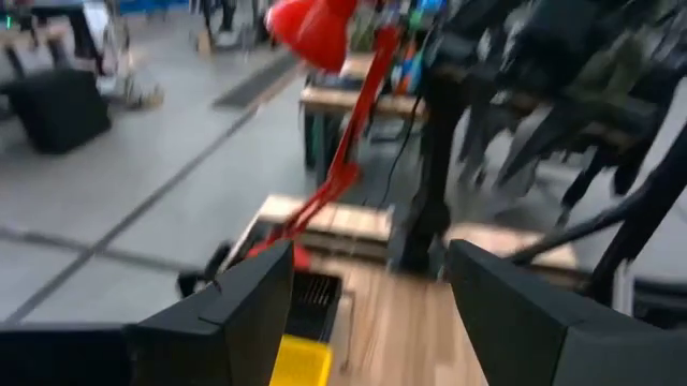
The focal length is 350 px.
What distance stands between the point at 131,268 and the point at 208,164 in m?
1.020

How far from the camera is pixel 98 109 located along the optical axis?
2827mm

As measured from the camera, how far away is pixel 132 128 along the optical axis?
3.004 metres

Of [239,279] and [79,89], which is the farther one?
[79,89]

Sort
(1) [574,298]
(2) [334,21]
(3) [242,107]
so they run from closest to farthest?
(1) [574,298]
(2) [334,21]
(3) [242,107]

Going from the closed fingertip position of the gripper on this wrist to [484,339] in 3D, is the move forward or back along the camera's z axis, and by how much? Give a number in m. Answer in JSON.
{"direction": "back", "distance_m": 0.025}

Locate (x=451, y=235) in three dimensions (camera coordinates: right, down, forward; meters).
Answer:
(0.253, 0.094, 0.831)

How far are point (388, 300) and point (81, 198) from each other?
233.9cm

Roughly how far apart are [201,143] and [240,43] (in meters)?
2.701

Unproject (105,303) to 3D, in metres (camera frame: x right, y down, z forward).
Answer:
(-1.105, 0.498, 1.584)

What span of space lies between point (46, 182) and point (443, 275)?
2.753 m

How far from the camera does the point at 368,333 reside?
622mm

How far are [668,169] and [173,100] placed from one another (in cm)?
387.1

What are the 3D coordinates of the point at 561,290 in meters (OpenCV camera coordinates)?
(0.045, 0.020, 0.072)

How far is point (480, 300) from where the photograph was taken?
0.086m

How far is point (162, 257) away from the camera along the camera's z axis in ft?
5.925

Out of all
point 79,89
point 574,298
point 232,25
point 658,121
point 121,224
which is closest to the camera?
point 574,298

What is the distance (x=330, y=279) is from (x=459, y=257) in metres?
0.396

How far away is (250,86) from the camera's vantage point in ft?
12.833

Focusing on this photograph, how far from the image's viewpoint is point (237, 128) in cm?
306.5

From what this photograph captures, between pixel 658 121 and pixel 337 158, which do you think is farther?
pixel 337 158

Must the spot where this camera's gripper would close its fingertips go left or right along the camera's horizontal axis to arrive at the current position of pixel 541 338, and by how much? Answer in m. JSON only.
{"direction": "right", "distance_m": 0.027}

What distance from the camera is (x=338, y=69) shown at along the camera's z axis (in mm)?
472

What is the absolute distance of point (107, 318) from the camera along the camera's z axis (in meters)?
1.528

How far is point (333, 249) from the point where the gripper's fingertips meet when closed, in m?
0.680

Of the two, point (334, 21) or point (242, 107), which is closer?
point (334, 21)

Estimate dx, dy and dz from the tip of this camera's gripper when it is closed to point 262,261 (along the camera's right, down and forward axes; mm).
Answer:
(-31, -3, -24)
